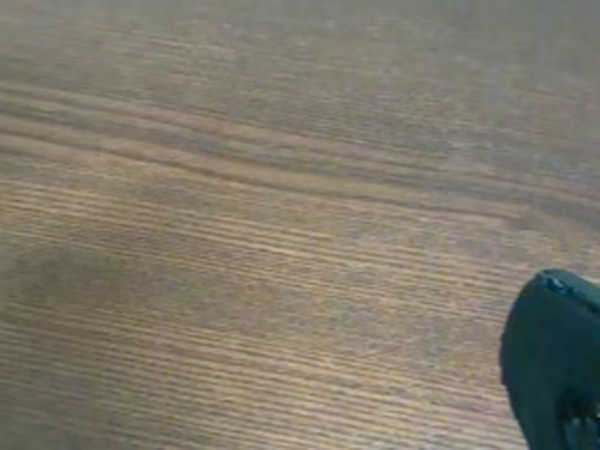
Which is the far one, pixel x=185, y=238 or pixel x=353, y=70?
Pixel x=353, y=70.
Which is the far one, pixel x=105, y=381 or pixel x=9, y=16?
Pixel x=9, y=16.
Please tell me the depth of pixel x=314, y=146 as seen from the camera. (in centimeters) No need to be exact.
29 cm.
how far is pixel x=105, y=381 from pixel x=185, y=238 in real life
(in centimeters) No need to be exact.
6 cm.
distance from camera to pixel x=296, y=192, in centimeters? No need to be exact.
27 cm.
